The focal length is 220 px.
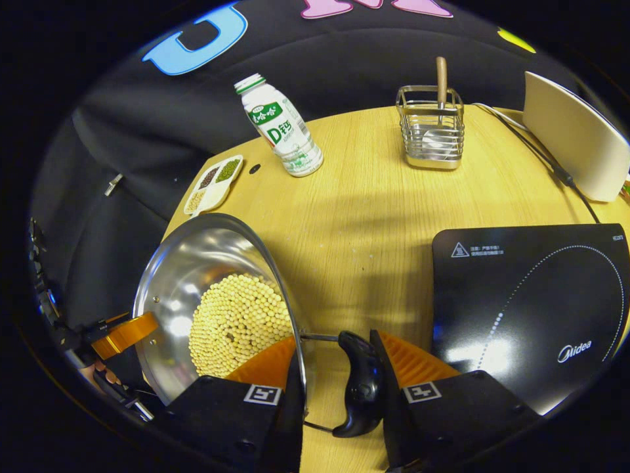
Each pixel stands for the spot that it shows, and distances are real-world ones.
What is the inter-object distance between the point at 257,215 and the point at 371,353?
300 mm

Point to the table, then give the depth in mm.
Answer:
(364,217), 252 mm

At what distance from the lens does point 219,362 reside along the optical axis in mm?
177

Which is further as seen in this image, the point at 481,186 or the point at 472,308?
the point at 481,186

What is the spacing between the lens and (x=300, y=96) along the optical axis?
0.454 meters

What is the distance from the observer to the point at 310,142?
299 mm

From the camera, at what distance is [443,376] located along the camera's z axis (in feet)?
0.204

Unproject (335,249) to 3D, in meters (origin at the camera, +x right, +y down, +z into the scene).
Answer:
(0.024, 0.017, 0.245)

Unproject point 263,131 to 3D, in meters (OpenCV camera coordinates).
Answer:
(-0.076, -0.166, 0.257)

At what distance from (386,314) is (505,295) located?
0.371 ft

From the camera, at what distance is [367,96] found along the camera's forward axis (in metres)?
0.439

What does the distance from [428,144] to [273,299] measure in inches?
10.56

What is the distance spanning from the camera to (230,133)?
0.522m

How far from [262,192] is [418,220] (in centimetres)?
27.0

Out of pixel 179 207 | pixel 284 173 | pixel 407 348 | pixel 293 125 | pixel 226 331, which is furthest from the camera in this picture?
pixel 179 207

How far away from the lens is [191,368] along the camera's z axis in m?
0.185

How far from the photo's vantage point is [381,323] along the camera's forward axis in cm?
17.9

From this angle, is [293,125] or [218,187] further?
[218,187]
